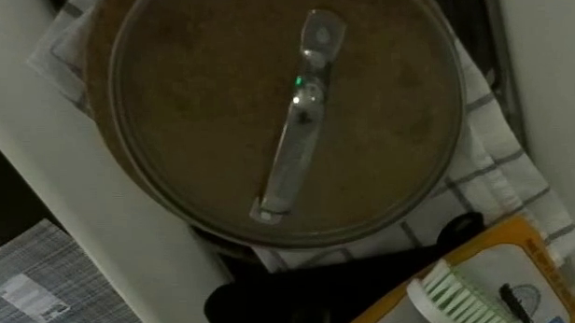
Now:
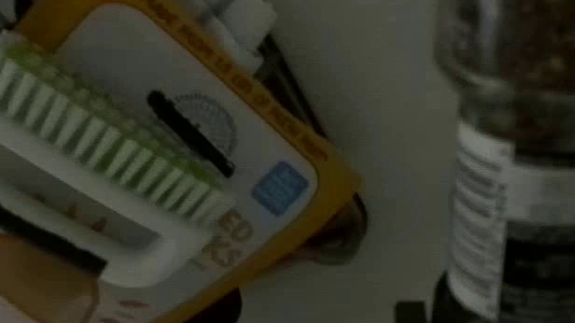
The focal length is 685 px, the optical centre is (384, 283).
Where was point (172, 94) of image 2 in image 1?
[513, 285]
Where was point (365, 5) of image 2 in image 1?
out of view
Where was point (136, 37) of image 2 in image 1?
[509, 258]
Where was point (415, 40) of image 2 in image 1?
out of view
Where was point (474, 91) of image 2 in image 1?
moved
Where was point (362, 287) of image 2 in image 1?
out of view
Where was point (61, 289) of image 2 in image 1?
out of view
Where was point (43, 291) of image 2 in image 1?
out of view
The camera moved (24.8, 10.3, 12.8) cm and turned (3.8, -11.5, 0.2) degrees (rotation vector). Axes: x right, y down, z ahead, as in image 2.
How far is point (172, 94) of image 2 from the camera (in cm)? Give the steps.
In image 1: (513, 285)
Lens distortion: small
Without the rotation = (513, 285) rotated by (-3.8, 11.5, -0.2) degrees = (664, 331)
Shift in x = 664 - 172 = 492 px
Pixels from centre = 664 - 384 = 280 px
Depth = (focal length * move right - pixels from centre * move ahead) / shift = (685 * 24.8 - 280 * 12.8) / 492 = (16988 - 3584) / 492 = 13404 / 492 = 27.2 cm
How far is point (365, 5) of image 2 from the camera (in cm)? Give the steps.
In image 1: out of view, so can't triangulate
Depth: about 28.8 cm
